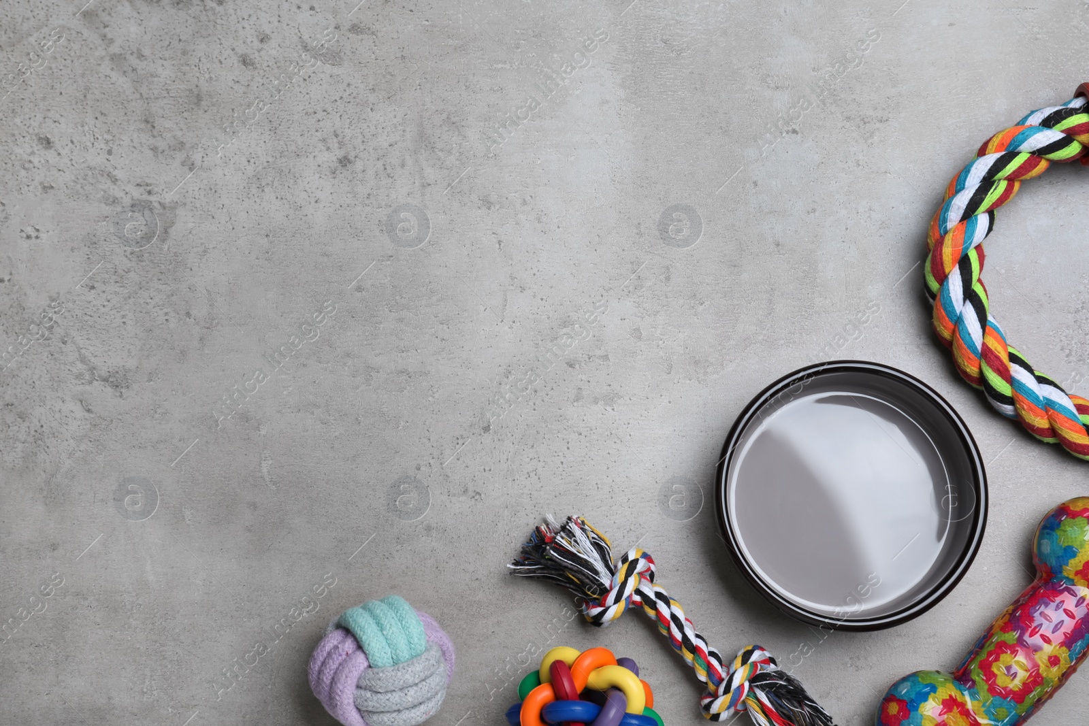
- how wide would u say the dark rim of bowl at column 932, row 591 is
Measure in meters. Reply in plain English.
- The dark rim of bowl at column 932, row 591: about 0.14 m.
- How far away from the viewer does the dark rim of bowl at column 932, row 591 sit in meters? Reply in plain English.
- It's 0.39 m away.
